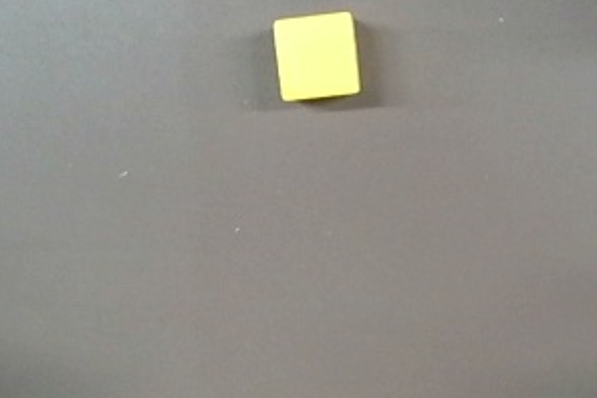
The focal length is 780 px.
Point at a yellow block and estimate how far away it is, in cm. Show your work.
Pixel: (317, 65)
Edges: (312, 17), (321, 97)
Size in the image = √((321 − 312)² + (97 − 17)²) = 81 px
Real size ≈ 5.0 cm
Distance from the camera = focal length × real size / size in the image = 780 × 5.0 / 81 = 48.1 cm
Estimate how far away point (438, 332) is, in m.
0.583
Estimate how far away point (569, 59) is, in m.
0.530
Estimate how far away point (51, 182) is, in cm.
56.5
